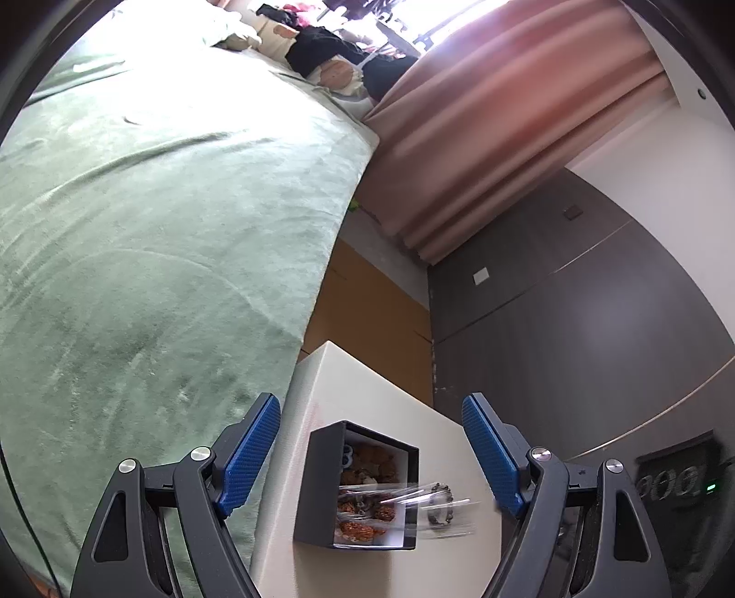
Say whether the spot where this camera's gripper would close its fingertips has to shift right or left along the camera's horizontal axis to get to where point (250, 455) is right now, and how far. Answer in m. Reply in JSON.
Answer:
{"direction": "left", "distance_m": 0.037}

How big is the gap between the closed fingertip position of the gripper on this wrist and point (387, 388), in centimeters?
25.4

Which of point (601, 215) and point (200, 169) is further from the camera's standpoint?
point (601, 215)

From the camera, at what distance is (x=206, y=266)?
267mm

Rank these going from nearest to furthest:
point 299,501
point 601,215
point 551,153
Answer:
point 299,501 → point 601,215 → point 551,153

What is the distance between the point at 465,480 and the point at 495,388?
648mm

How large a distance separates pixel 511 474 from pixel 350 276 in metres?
1.174

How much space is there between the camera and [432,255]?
1675 millimetres

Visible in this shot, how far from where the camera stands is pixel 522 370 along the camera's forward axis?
0.903 m

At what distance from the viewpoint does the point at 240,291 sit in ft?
0.939

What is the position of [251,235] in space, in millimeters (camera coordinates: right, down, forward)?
(-157, -111, 339)

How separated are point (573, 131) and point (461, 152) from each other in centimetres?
69.9

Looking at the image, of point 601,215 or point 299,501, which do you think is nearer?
point 299,501

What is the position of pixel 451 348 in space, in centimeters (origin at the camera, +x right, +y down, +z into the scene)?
(37.3, 13.4, 126.3)

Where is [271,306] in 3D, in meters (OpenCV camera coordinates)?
(-0.112, -0.015, 0.308)

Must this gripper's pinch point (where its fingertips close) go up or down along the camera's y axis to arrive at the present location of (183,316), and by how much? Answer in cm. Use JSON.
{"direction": "up", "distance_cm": 3.8}

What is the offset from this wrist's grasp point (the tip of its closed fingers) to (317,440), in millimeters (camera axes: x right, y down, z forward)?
(-49, 78, 113)

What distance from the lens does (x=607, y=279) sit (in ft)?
2.499

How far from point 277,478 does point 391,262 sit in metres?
1.394

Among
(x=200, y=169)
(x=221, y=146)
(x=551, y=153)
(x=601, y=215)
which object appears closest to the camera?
(x=200, y=169)

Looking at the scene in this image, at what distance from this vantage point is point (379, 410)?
0.347 m

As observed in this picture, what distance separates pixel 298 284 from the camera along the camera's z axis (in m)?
0.361

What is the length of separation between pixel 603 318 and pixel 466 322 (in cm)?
65.4

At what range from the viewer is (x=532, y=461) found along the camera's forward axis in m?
0.070

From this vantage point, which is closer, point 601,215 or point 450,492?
point 450,492

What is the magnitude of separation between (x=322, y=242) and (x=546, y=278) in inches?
38.91

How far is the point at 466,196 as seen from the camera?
1.367 metres
